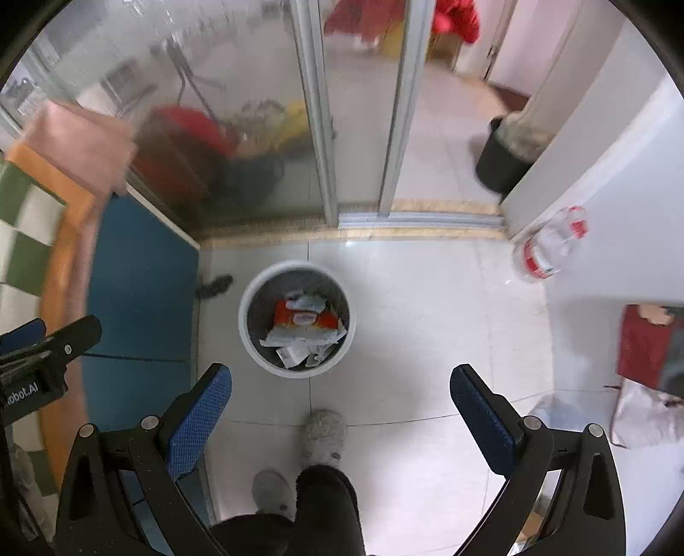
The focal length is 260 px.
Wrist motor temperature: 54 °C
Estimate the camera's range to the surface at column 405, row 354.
approximately 769 millimetres
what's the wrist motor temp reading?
The wrist motor is at 54 °C.
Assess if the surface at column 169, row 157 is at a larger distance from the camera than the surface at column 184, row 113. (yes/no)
yes
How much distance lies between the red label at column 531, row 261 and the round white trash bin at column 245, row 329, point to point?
approximately 874 millimetres
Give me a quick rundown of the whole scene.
The camera looks down at a pale tiled floor with an open round bin holding wrappers and crumpled paper, and someone's slippered feet below it. A glass sliding door with a metal frame is at the top, with a dark bucket-like bin and red items beyond it. A green and white checked surface is on the left, and a clear plastic bottle stands by the wall on the right.
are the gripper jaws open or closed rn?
Open
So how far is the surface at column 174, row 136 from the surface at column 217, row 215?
approximately 365 millimetres
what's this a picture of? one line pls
A wrist or hand-held gripper camera view of a tiled room with a small round bin of trash on the floor near a glass sliding door.
